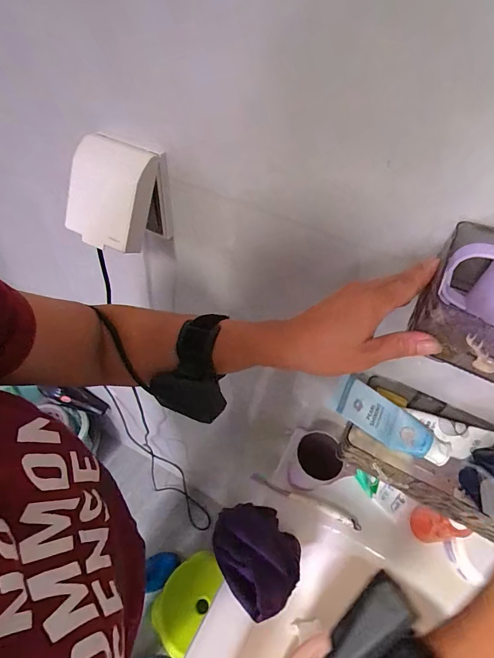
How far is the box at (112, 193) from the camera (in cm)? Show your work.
Endpoints: (118, 140), (118, 251)
True size ≈ 13.7 cm
Size in the image = 251 − 140 = 111 px
Focal length ≈ 360 px
Distance = focal length × true size ÷ size in the image = 360 × 13.7 ÷ 111 = 44.4 cm
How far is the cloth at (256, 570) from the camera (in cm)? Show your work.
Endpoints: (257, 505), (257, 623)
True size ≈ 17.1 cm
Size in the image = 623 − 505 = 118 px
Distance = focal length × true size ÷ size in the image = 360 × 17.1 ÷ 118 = 52.2 cm
